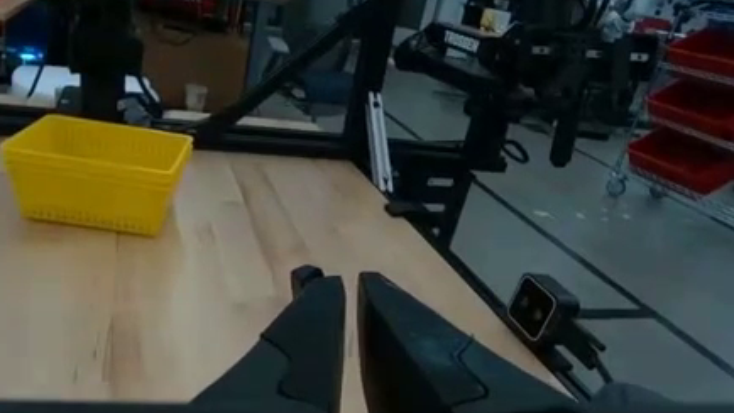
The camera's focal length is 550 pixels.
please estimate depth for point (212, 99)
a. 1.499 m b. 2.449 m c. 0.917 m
b.
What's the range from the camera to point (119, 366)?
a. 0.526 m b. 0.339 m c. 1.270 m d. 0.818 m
b.
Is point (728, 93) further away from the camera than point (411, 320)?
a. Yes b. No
a.
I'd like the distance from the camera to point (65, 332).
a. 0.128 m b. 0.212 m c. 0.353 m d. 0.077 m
c.
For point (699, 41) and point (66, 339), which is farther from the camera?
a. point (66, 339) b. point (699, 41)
b.
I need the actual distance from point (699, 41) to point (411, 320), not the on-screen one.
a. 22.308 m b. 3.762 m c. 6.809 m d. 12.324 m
b.
